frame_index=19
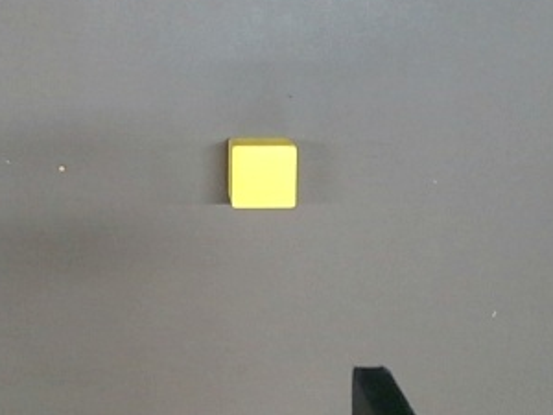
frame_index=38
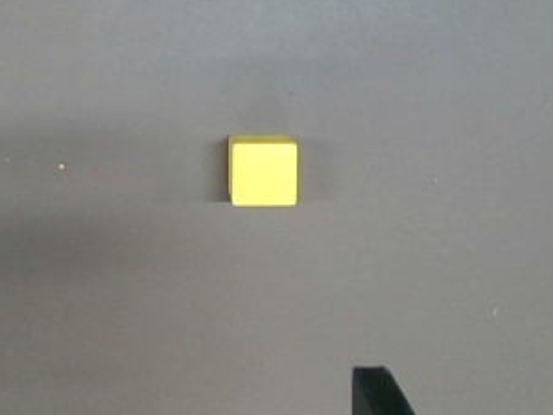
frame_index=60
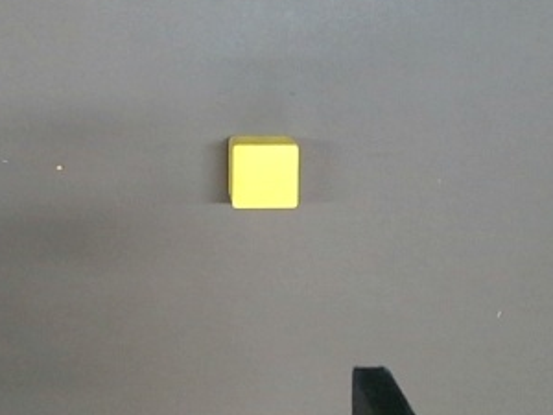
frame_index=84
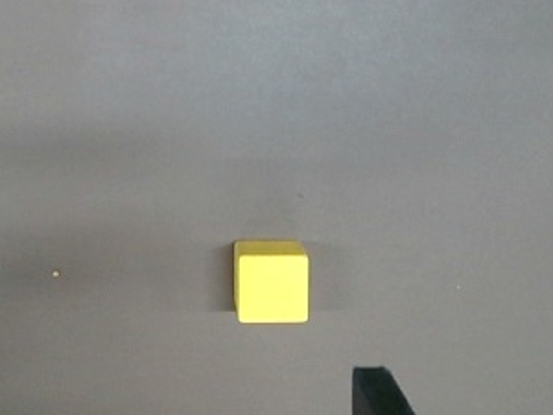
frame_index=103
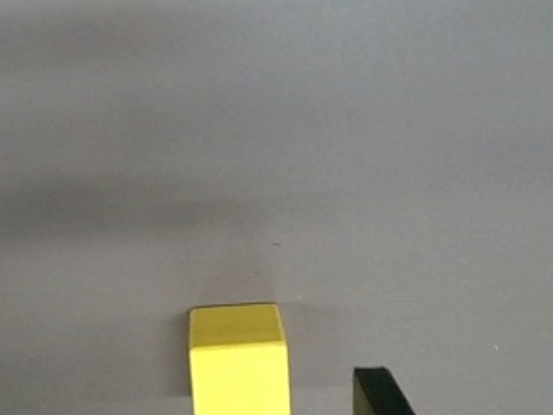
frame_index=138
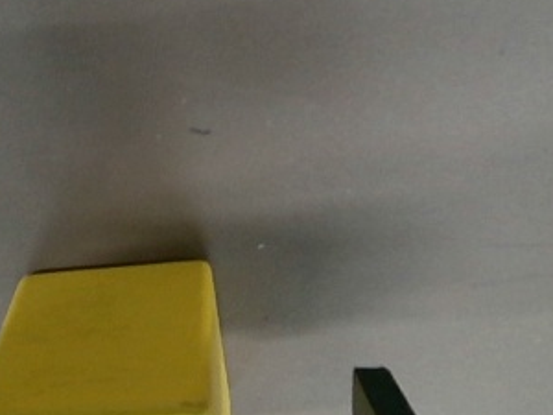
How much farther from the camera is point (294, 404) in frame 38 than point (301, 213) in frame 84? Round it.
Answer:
0.09m.
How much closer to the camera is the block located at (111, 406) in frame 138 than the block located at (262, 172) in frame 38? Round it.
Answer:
0.41m.
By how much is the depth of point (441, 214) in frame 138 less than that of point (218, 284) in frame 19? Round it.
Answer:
0.44m.
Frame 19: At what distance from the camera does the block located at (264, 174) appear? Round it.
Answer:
Roughly 0.55m.
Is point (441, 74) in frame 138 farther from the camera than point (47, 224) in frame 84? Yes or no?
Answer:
No.
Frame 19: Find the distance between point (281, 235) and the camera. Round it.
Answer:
Roughly 0.62m.
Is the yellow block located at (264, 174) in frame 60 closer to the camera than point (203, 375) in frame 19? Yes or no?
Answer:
Yes.
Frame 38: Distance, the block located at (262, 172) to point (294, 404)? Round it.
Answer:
Roughly 0.23m.
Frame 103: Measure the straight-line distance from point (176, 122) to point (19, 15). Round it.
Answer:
Roughly 0.10m.
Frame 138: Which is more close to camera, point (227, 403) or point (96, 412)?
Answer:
Point (96, 412).
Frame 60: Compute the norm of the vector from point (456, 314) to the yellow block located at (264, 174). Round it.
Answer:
Roughly 0.22m.
